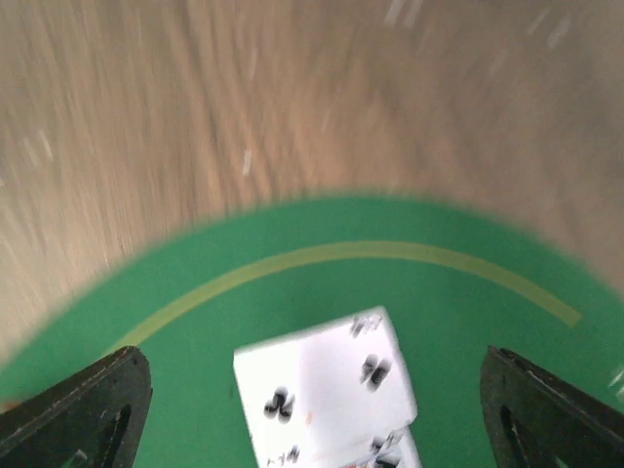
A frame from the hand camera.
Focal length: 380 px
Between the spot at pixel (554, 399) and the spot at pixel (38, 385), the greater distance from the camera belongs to the spot at pixel (38, 385).
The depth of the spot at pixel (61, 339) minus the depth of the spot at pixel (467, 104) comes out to -8 centimetres.
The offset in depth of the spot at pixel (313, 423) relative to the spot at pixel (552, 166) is -7 centimetres.
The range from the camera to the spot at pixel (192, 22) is 25 centimetres.
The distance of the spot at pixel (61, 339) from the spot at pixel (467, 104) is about 29 centimetres.
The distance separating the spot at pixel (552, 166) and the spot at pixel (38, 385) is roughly 34 centimetres.
